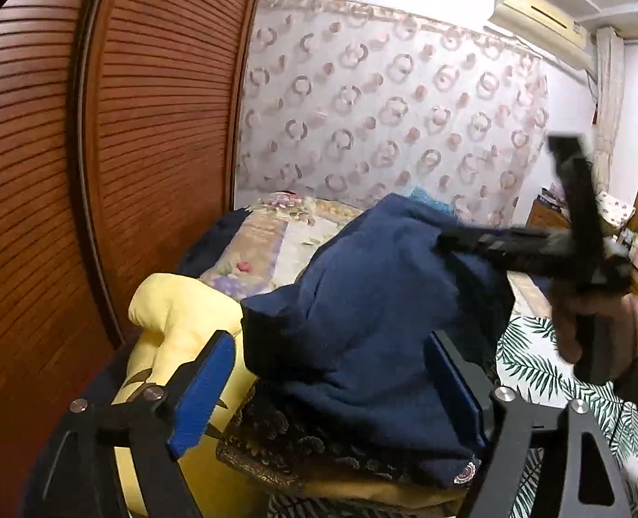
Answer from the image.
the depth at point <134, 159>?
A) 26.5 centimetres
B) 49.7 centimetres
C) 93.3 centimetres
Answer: B) 49.7 centimetres
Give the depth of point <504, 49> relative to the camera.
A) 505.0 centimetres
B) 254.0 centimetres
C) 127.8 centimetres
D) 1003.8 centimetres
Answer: C) 127.8 centimetres
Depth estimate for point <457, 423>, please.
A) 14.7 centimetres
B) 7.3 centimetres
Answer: B) 7.3 centimetres
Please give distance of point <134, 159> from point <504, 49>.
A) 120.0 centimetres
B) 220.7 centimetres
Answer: B) 220.7 centimetres
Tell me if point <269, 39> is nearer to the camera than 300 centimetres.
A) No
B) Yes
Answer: B) Yes
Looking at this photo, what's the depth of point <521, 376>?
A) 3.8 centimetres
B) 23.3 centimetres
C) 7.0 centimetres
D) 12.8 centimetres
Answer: B) 23.3 centimetres
